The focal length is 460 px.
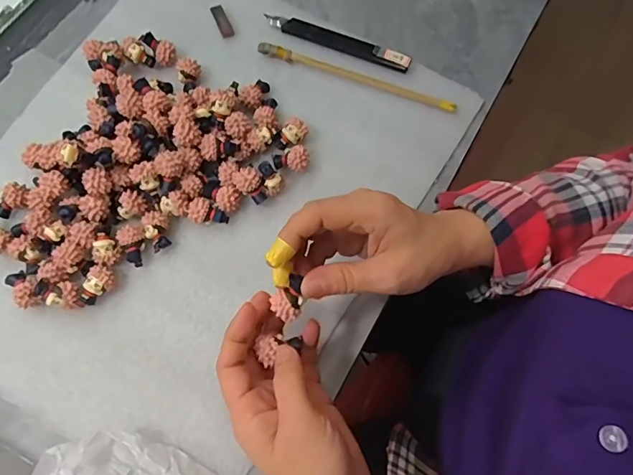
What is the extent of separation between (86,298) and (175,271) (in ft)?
0.21

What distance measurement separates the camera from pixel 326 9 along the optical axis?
45.3cm

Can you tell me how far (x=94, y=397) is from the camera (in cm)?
33.0

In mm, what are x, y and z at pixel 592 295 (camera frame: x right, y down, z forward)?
(147, 31, 244)

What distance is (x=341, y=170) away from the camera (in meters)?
0.39

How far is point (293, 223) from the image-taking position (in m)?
0.26

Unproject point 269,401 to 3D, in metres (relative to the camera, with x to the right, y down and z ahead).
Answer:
(-0.028, 0.096, 0.270)

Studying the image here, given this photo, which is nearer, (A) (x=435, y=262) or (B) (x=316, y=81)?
(A) (x=435, y=262)

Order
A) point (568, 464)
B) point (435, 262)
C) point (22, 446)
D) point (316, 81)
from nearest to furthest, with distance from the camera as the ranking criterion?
point (568, 464) < point (435, 262) < point (22, 446) < point (316, 81)

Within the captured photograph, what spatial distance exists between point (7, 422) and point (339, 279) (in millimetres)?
268

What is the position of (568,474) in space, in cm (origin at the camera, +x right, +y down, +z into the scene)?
(11.8, 11.1, 21.5)

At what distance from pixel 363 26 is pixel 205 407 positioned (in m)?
0.37

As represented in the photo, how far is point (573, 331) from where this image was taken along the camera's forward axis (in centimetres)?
24.6

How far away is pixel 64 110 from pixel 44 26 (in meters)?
0.10

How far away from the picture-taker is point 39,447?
1.056 ft

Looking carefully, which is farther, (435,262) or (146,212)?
(146,212)

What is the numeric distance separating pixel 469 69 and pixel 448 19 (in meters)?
0.06

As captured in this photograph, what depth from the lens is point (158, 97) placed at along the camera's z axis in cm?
36.1

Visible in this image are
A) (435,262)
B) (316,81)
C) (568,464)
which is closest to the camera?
(568,464)

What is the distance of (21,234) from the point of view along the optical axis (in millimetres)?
350

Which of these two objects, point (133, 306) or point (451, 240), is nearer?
point (451, 240)

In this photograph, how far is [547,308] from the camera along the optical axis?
27.3 cm

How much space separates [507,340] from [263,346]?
0.16 meters
